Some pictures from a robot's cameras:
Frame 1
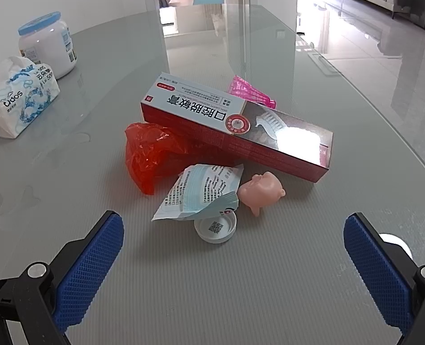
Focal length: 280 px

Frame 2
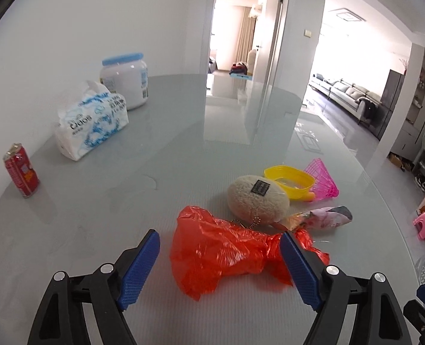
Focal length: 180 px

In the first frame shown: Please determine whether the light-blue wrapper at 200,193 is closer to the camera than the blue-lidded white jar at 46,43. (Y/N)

Y

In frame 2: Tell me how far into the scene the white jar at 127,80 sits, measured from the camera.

around 0.390 meters

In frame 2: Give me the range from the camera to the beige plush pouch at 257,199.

around 0.187 meters

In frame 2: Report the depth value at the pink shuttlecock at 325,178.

around 0.223 meters

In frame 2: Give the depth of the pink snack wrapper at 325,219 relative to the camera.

around 0.184 meters

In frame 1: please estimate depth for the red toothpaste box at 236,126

around 0.272 meters

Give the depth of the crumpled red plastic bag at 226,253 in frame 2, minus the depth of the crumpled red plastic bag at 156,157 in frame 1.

-0.159 meters

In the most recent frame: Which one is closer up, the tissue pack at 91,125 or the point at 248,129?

the tissue pack at 91,125

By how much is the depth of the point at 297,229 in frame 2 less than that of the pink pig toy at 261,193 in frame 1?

0.080 meters

